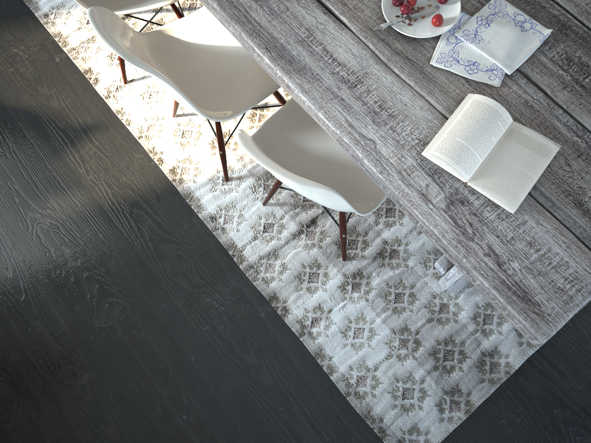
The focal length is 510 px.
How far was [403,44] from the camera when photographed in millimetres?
1329

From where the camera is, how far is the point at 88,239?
6.68ft

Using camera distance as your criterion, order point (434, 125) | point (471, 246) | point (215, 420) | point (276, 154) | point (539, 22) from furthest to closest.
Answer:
1. point (215, 420)
2. point (276, 154)
3. point (539, 22)
4. point (434, 125)
5. point (471, 246)

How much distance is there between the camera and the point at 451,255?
46.0 inches

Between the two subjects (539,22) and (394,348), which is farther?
(394,348)

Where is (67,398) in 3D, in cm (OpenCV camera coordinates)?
(-82, 64, 185)

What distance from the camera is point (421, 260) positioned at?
1.94 metres

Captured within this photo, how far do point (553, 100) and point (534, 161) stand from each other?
20 centimetres

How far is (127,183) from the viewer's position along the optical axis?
82.9 inches

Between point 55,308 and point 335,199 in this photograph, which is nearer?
point 335,199

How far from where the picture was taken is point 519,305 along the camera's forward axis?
1.10m

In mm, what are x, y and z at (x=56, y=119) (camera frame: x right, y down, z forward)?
(-1037, -441, 2218)

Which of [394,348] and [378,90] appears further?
[394,348]

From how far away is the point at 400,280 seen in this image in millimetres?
1915

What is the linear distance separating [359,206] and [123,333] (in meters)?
1.02

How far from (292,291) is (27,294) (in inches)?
40.3

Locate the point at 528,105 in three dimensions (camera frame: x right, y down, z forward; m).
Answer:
(0.57, -0.28, 1.25)

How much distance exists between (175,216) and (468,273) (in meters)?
1.25

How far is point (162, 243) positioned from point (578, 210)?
1.45m

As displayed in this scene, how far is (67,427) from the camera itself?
1813 millimetres

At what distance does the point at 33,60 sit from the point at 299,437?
1983mm

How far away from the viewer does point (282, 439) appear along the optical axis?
1.77m

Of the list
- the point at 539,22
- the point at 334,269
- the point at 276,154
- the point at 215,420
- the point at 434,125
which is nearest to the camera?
the point at 434,125
